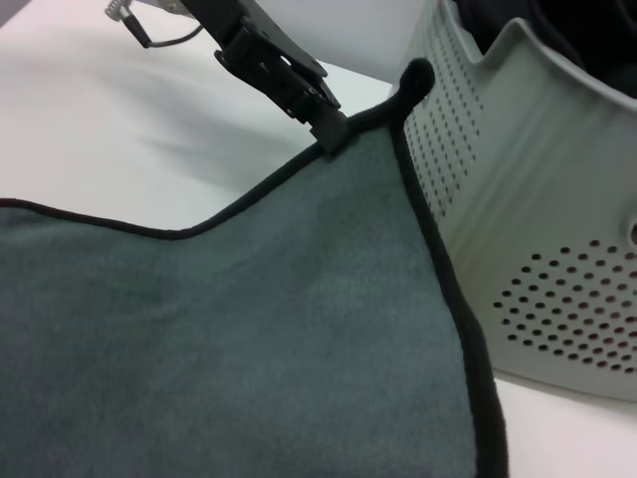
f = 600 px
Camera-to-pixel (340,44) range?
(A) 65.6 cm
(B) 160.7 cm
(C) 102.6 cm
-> A
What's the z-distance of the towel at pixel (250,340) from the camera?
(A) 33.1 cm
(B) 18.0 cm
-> A
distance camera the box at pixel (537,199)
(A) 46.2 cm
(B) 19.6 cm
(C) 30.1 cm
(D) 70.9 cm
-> C
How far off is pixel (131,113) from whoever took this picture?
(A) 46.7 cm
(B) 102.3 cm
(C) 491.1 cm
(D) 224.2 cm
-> A
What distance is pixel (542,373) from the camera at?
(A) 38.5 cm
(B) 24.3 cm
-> A
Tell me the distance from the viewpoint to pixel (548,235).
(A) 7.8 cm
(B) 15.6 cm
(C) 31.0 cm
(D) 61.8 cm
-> C
